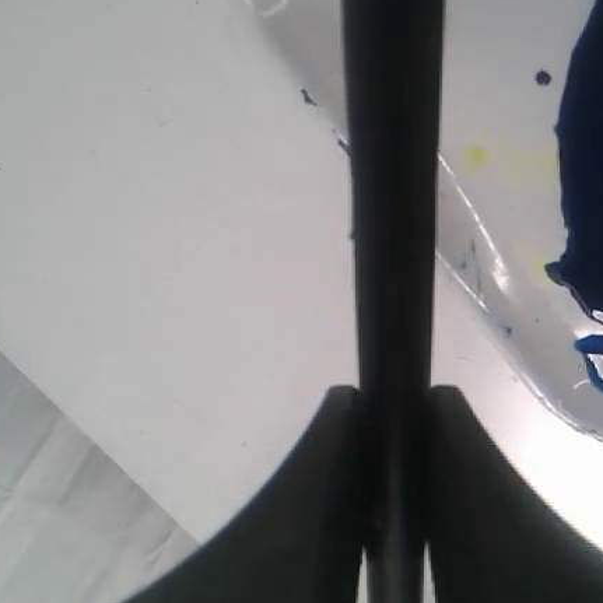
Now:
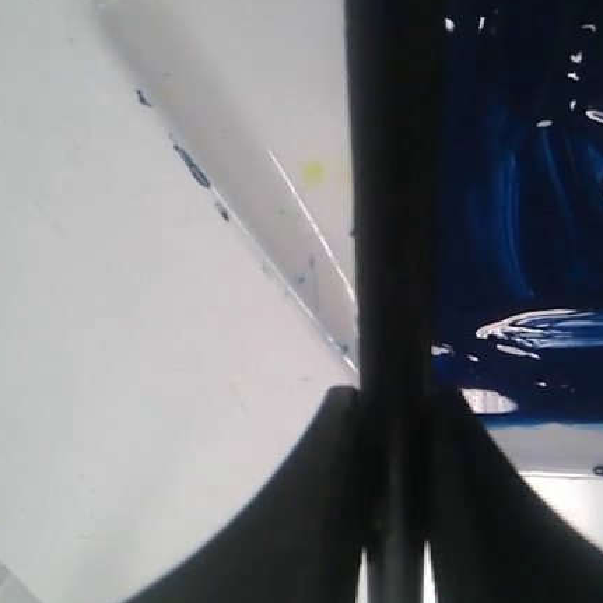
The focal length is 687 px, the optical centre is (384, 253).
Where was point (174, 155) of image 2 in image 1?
[337, 152]
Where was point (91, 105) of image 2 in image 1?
[253, 105]
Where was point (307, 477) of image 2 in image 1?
on the gripper
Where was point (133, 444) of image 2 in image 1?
[291, 416]
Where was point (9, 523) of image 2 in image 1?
[177, 483]
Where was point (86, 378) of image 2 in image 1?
[247, 356]
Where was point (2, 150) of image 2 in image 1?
[169, 152]
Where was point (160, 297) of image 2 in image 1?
[317, 282]
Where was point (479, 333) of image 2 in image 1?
out of view
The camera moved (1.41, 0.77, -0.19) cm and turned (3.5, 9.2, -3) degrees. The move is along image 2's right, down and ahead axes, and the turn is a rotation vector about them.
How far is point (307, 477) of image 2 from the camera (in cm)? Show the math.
Match in image 1: it moves with the camera, so can't triangulate
Estimated depth ≈ 8.6 cm
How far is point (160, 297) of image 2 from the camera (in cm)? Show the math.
Match in image 1: (317, 282)
Lens distortion: small
With the camera's turn undone = (317, 282) rotated by (-3.5, -9.2, 3) degrees = (200, 319)
Parallax in x = 200 − 160 = 40 px
Pixels from centre = 200 − 384 = -184 px
Depth = (focal length × move right − pixels from centre × move ahead) ÷ parallax = (687 × 1.41 − (-184) × (-0.19)) ÷ 40 = (968.67 − 34.96) ÷ 40 = 933.71 ÷ 40 = 23.3 cm
